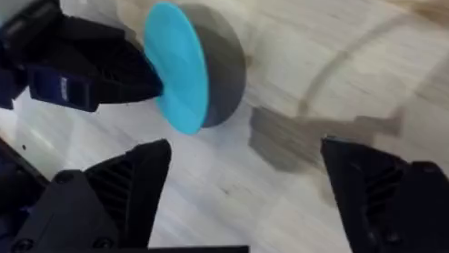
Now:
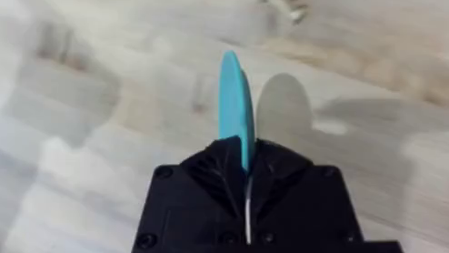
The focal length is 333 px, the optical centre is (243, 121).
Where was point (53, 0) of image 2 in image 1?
out of view
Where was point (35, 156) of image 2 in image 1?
hidden
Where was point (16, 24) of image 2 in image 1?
out of view
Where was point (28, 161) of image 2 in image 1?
hidden
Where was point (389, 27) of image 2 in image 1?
out of view
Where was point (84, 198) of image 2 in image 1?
[117, 140]
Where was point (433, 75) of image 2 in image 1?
out of view
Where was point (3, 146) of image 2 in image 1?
hidden
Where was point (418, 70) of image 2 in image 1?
out of view
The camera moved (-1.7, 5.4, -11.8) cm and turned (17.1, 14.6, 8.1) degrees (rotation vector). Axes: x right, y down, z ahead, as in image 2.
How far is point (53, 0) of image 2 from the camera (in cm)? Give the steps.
Same point in image 1: out of view, so can't triangulate
Depth by eye ≈ 43.9 cm
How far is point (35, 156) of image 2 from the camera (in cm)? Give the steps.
Same point in image 1: hidden, so can't triangulate
Depth by eye ≈ 44.3 cm
